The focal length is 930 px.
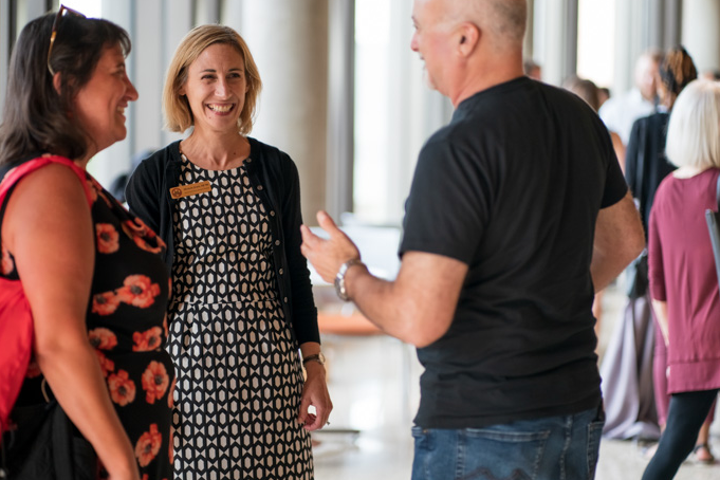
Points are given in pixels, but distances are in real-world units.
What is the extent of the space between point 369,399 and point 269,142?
222 cm

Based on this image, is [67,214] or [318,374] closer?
[67,214]

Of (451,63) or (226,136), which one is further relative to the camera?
(226,136)

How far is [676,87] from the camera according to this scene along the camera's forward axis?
5080 mm

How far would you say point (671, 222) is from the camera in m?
3.69

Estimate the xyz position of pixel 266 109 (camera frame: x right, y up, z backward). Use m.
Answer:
(-0.71, 1.00, -7.13)

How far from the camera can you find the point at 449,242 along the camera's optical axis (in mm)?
1637

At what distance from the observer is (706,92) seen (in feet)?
11.8

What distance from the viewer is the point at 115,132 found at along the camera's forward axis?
180 centimetres

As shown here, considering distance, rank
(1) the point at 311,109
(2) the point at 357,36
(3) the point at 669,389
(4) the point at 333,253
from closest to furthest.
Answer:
(4) the point at 333,253
(3) the point at 669,389
(1) the point at 311,109
(2) the point at 357,36

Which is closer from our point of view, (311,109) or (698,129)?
(698,129)

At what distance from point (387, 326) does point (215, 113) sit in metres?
1.05

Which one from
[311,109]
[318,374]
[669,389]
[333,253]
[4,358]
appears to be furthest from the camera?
[311,109]

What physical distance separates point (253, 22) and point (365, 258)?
207 cm

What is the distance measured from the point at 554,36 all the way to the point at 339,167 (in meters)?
5.45

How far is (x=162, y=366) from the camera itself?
1.82 meters

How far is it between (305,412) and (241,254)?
0.46m

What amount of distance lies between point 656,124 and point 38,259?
13.7ft

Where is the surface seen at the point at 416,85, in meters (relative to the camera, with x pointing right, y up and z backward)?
(0.63, 1.74, -10.48)

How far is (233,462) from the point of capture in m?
2.40

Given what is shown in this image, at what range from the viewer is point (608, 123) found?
780cm

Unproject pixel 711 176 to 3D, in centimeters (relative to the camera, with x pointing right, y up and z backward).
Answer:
(136, 25, -363)

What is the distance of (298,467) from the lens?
2.51 meters
